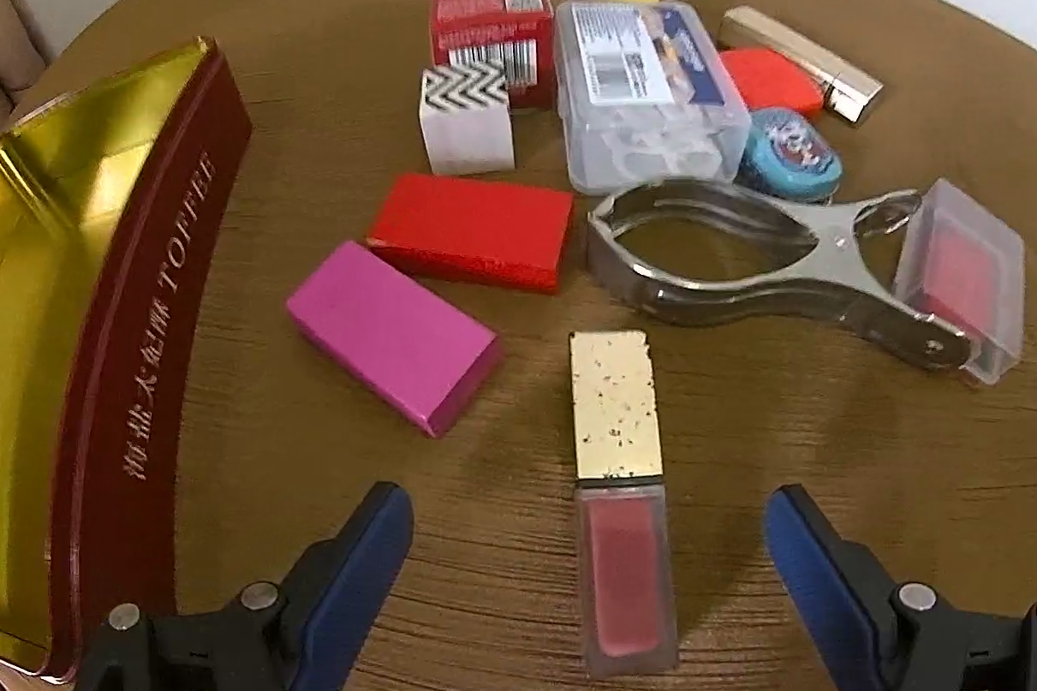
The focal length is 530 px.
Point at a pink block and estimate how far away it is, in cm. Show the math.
Pixel: (422, 353)
Edges: (357, 377), (427, 289)
Size in the image = √((427 - 357)² + (377 - 289)²) = 112 px
Actual size ≈ 3.5 cm
Distance = focal length × actual size / size in the image = 530 × 3.5 / 112 = 16.6 cm
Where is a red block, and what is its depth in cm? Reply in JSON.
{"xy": [493, 233], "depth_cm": 17.1}
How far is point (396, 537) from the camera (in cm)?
9.6
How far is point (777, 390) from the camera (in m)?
0.17
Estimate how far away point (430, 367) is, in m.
0.15
